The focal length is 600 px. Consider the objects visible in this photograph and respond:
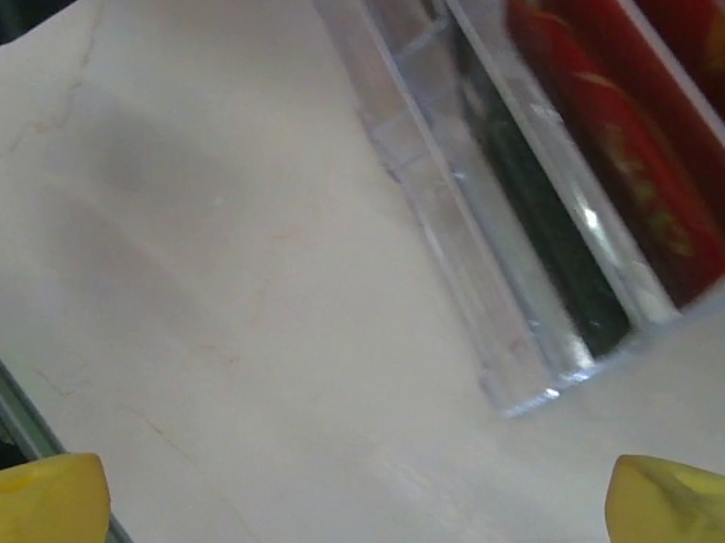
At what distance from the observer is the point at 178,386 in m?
0.279

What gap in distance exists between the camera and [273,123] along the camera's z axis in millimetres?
266

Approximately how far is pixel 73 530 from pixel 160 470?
21.0 centimetres

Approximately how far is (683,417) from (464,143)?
0.365 feet

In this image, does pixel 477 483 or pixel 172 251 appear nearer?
pixel 477 483

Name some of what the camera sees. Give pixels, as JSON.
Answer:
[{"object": "black card", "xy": [534, 210]}]

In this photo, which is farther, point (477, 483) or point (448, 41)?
point (448, 41)

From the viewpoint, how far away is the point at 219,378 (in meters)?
0.265

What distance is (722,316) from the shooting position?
16.3 cm

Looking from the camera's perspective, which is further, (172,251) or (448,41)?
(172,251)

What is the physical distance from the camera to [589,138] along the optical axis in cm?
13.1

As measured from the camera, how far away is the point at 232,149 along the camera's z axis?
279 mm

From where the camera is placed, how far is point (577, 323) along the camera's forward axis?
181 millimetres

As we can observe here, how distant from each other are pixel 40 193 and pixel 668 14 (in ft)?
1.216

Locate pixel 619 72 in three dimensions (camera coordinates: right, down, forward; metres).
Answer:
(0.046, -0.036, 0.107)

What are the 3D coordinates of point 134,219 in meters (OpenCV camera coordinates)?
(-0.121, -0.028, 0.313)

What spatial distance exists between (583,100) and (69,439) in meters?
0.313

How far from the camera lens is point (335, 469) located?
226 mm
